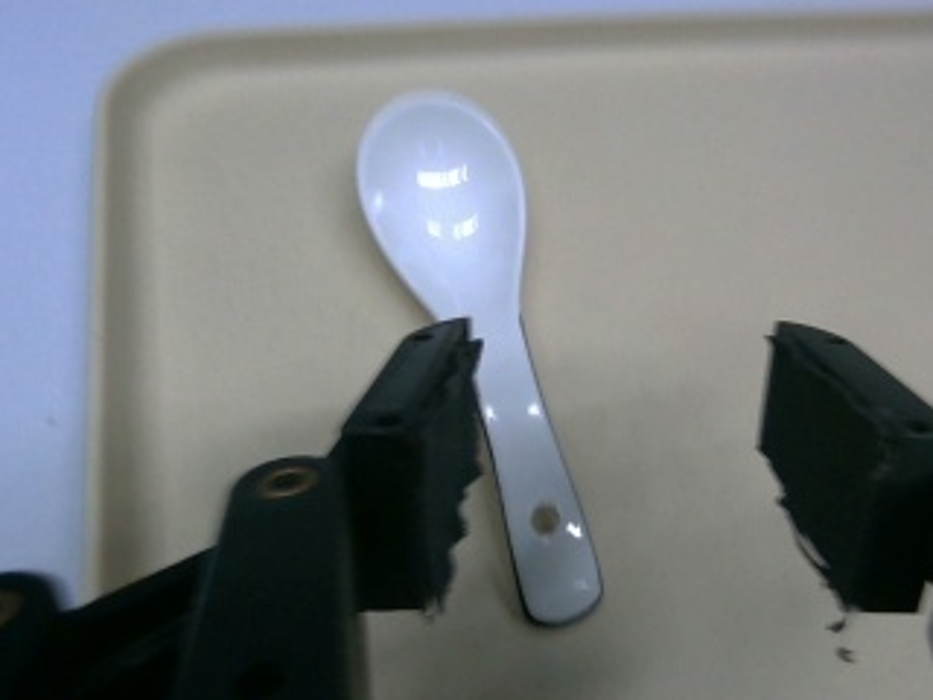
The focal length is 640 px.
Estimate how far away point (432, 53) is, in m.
0.216
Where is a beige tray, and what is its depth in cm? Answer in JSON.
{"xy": [820, 188], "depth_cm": 22.0}
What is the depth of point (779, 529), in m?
0.152
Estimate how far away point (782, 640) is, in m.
0.139
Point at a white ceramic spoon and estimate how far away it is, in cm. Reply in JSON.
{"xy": [447, 205], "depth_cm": 16.9}
